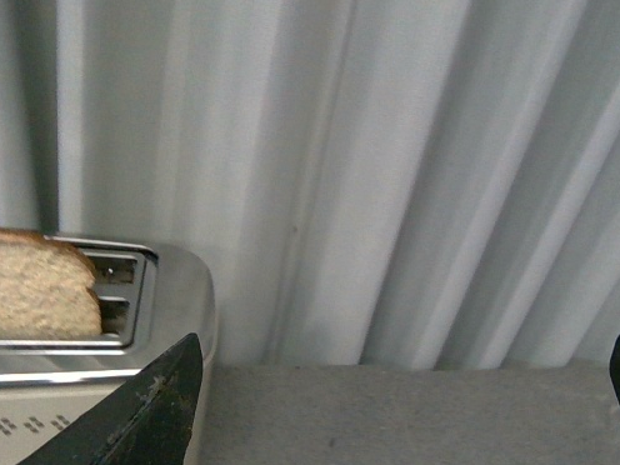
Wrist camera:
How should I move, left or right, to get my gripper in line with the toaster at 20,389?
Should be left.
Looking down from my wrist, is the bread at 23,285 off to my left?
Yes.
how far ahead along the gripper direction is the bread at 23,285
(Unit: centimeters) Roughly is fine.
17 centimeters or so.
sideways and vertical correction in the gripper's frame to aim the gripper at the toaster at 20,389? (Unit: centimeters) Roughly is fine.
The gripper should go 19 centimeters left and 14 centimeters down.
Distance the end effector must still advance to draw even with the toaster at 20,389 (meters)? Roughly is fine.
I'd say 0.12 meters.
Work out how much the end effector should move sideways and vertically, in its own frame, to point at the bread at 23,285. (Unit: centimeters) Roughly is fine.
The alignment correction needed for the bread at 23,285 in the end effector's frame is 21 centimeters left and 11 centimeters down.
